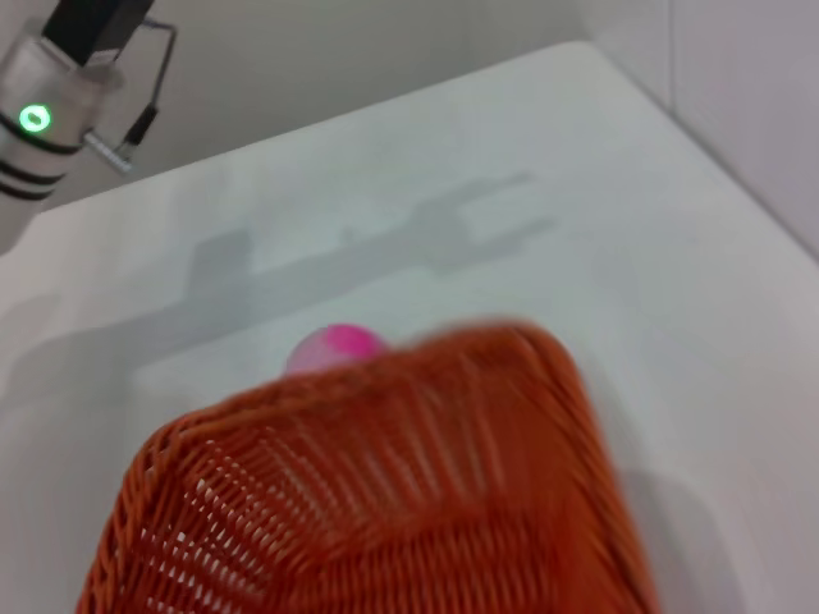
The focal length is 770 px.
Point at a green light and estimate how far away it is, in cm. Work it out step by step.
Position in the image: (30, 118)
Opposite edges: (21, 127), (48, 108)
Size in the image = sqrt((48 - 21)^2 + (127 - 108)^2) = 33 px
Real size ≈ 1.9 cm
Distance = focal length * real size / size in the image = 770 * 1.9 / 33 = 44.3 cm
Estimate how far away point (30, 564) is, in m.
0.47
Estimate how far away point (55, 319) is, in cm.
64.7
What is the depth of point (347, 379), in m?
0.41
